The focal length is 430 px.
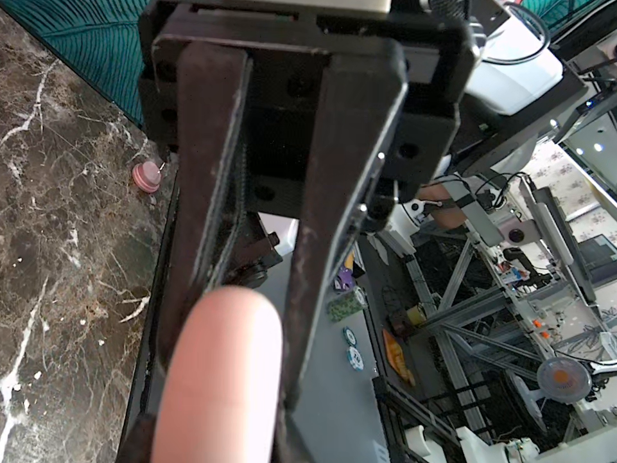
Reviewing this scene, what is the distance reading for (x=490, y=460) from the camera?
1008mm

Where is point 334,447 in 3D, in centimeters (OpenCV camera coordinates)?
(2.7, 28.3, 67.0)

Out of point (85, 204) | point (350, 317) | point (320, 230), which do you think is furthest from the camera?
point (350, 317)

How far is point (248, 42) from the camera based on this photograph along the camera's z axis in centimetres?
11.7

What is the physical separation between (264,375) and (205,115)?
0.201ft

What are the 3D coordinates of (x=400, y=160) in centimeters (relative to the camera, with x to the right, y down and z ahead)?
(2.8, -2.3, 15.2)

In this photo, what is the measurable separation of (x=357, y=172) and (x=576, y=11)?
773 millimetres

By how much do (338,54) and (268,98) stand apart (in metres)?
0.03

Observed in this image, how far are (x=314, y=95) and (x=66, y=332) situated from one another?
36.0 centimetres

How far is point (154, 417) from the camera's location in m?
0.09

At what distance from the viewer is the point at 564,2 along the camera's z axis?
70.5 cm

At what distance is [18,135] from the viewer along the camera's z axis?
16.60 inches

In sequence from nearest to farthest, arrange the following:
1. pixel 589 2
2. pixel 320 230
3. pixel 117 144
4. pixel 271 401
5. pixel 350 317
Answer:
pixel 271 401 < pixel 320 230 < pixel 117 144 < pixel 589 2 < pixel 350 317

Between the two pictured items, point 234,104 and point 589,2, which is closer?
point 234,104

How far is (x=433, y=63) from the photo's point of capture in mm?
135

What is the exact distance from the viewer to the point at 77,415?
0.35m

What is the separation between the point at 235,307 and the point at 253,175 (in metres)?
0.08

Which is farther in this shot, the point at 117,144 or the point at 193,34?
the point at 117,144

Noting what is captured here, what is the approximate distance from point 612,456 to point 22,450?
3.395ft

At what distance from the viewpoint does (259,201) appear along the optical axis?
6.34 inches

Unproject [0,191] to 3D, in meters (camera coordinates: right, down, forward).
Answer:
(-0.306, -0.036, 0.374)

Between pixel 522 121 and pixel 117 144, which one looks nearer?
pixel 522 121

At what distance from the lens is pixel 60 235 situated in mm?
414
